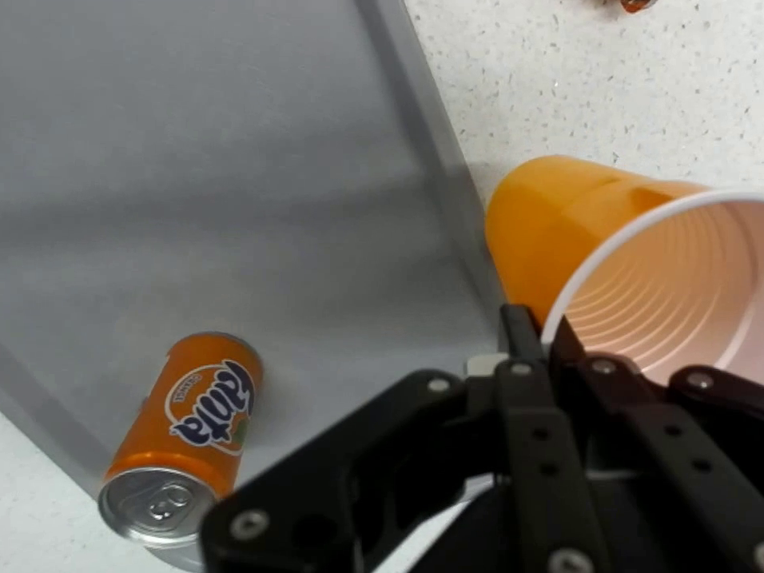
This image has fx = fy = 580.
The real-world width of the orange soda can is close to 2.2 in.
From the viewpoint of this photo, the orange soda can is 10.6 in away.
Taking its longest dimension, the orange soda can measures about 4.5 in.
